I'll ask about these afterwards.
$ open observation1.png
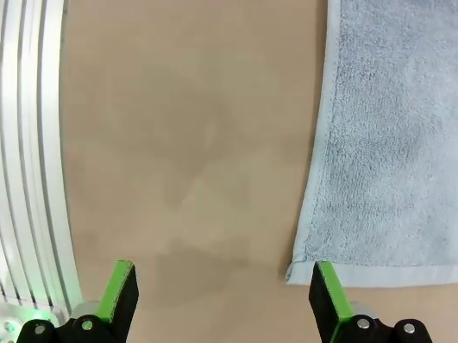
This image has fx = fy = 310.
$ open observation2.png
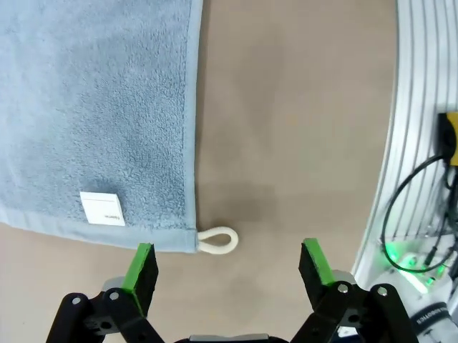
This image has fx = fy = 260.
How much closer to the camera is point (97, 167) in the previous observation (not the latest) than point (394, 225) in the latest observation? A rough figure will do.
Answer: 19 centimeters.
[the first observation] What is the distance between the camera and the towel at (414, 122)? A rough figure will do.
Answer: 16 centimeters.
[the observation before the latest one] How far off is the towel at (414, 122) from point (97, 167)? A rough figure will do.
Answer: 19 centimeters.
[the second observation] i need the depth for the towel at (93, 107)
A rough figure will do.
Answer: 16 centimeters.
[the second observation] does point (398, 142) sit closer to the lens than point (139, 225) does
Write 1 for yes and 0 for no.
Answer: 0
